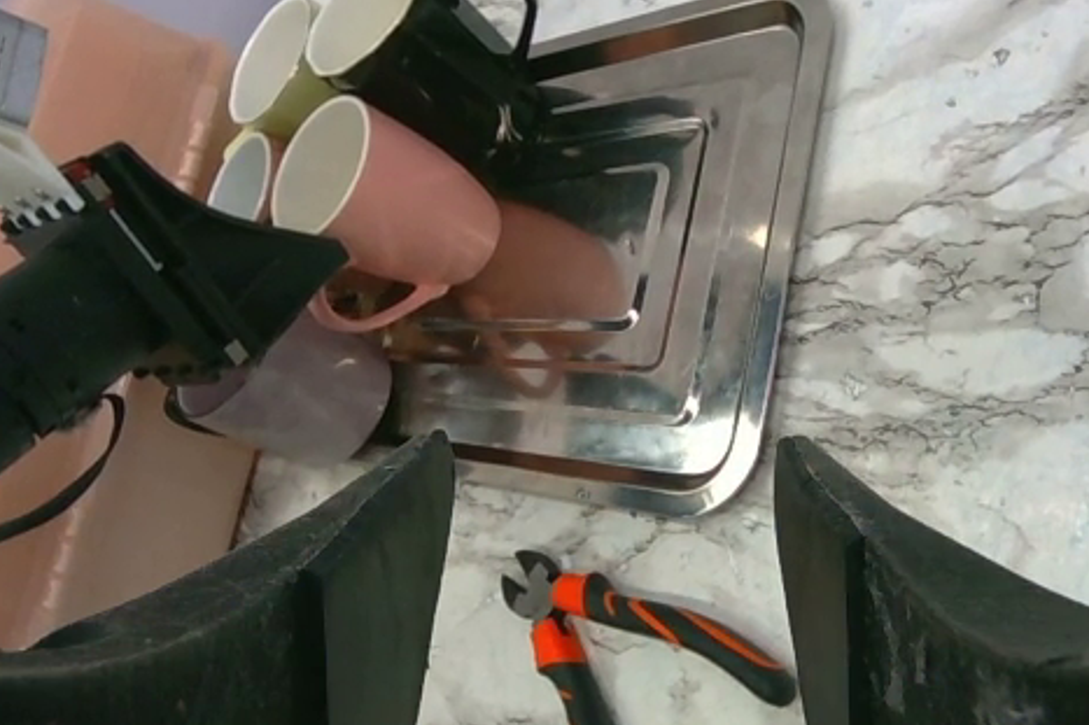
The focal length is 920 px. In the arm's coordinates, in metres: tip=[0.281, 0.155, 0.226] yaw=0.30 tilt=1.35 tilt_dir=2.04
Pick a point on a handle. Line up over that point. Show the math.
Handle: pixel (586, 597)
Where the gripper would land: (1016, 604)
Offset right in the image: about -0.173 m
Offset up in the image: about 0.019 m
Image right, in the arm's axes = (cos(yaw), sin(yaw)) = (cos(0.30), sin(0.30)) = (0.955, 0.296)
Image up, in the arm's axes = (-sin(yaw), cos(yaw)) = (-0.296, 0.955)
Move = offset right * image right + offset up * image up = -0.173 * (0.955, 0.296) + 0.019 * (-0.296, 0.955) = (-0.171, -0.033) m
Goal = tip + move = (0.281, 0.155) + (-0.171, -0.033) = (0.110, 0.122) m
Distance to move = sqrt((-0.171)^2 + (-0.033)^2) = 0.174 m
Lined up before the move (within 0.02 m)? 0.174 >= 0.02, so no
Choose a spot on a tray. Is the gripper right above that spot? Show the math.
Tray: pixel (623, 395)
Where the gripper would land: (1016, 604)
Offset right in the image: about -0.163 m
Offset up in the image: about 0.113 m
Image right, in the arm's axes = (cos(yaw), sin(yaw)) = (cos(0.30), sin(0.30)) = (0.955, 0.296)
Image up, in the arm's axes = (-sin(yaw), cos(yaw)) = (-0.296, 0.955)
Move = offset right * image right + offset up * image up = -0.163 * (0.955, 0.296) + 0.113 * (-0.296, 0.955) = (-0.189, 0.060) m
Goal = tip + move = (0.281, 0.155) + (-0.189, 0.060) = (0.092, 0.215) m
Distance to move = sqrt((-0.189)^2 + 0.060^2) = 0.198 m
Lined up (within 0.02 m)? 0.198 >= 0.02, so no
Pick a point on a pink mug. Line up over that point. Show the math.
Pink mug: pixel (364, 180)
Where the gripper would land: (1016, 604)
Offset right in the image: about -0.240 m
Offset up in the image: about 0.211 m
Image right, in the arm's axes = (cos(yaw), sin(yaw)) = (cos(0.30), sin(0.30)) = (0.955, 0.296)
Image up, in the arm's axes = (-sin(yaw), cos(yaw)) = (-0.296, 0.955)
Move = offset right * image right + offset up * image up = -0.240 * (0.955, 0.296) + 0.211 * (-0.296, 0.955) = (-0.292, 0.130) m
Goal = tip + move = (0.281, 0.155) + (-0.292, 0.130) = (-0.011, 0.285) m
Distance to move = sqrt((-0.292)^2 + 0.130^2) = 0.320 m
Lined up before the move (within 0.02 m)? 0.320 >= 0.02, so no
